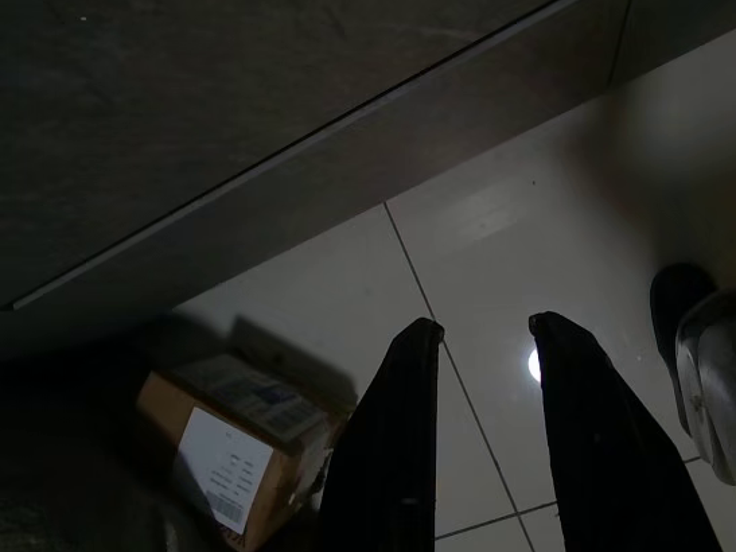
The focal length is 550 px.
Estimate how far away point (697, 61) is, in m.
0.61
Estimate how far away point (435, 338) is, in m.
0.10
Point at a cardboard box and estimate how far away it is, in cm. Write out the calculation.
Location: (240, 442)
Edges: (192, 504), (261, 372)
Apparent span = √((261 - 192)² + (504 - 372)²) = 149 px
Physical span ≈ 16.4 cm
Distance = focal length × physical span / apparent span = 550 × 16.4 / 149 = 60.5 cm
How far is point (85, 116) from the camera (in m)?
0.23
